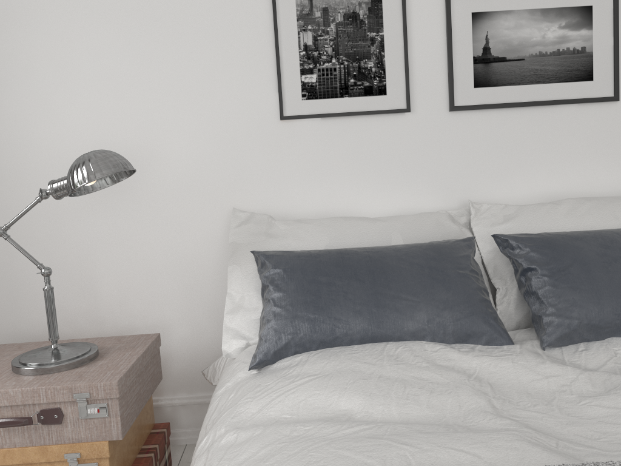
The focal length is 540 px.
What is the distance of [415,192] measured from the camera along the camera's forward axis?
2.29 meters

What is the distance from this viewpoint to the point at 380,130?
2261 millimetres

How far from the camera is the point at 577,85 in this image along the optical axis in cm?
226

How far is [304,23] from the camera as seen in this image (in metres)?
2.20

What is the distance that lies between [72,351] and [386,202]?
1330 mm

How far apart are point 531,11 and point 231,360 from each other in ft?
6.03

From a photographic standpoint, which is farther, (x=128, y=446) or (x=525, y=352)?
(x=128, y=446)

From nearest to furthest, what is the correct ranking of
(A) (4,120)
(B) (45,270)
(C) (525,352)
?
(C) (525,352) → (B) (45,270) → (A) (4,120)

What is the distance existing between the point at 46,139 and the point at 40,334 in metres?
0.83

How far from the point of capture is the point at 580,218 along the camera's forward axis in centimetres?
201

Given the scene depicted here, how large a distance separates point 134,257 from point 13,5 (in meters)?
1.12

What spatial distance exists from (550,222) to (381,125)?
2.52ft

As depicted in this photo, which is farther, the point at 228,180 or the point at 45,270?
the point at 228,180

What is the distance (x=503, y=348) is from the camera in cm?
162

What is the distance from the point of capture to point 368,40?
222 cm

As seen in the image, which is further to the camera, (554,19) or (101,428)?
(554,19)

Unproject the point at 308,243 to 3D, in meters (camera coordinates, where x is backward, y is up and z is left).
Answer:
(-1.98, -0.04, 0.01)

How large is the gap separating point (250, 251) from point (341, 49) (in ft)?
3.02

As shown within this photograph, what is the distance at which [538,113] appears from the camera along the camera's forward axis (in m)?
2.27

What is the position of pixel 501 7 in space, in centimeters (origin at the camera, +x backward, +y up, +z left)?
(-222, 93, -79)

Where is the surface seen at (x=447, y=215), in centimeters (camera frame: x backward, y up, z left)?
(-216, 7, -55)

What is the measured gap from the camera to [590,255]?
1773mm

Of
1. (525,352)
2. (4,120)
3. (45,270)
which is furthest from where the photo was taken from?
(4,120)
